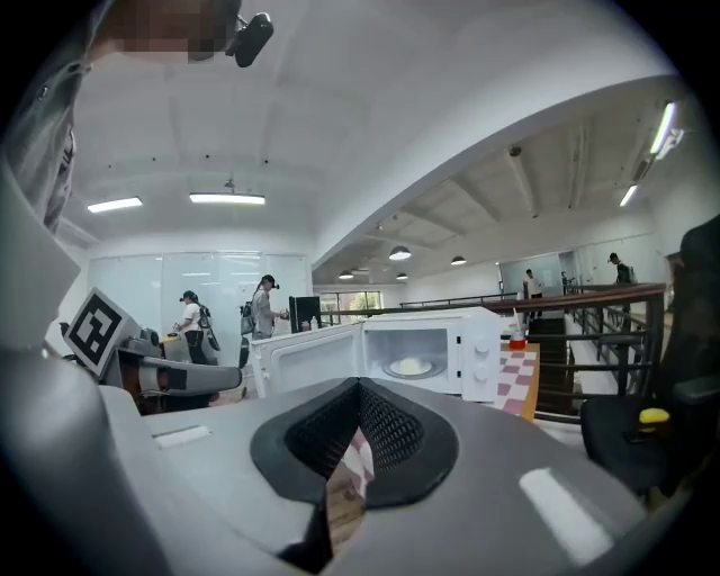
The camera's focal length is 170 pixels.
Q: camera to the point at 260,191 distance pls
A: 3.05 m
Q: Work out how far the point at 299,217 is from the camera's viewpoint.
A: 3.76 m
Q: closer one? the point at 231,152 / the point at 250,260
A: the point at 231,152
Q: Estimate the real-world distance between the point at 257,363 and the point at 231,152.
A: 3.60 m
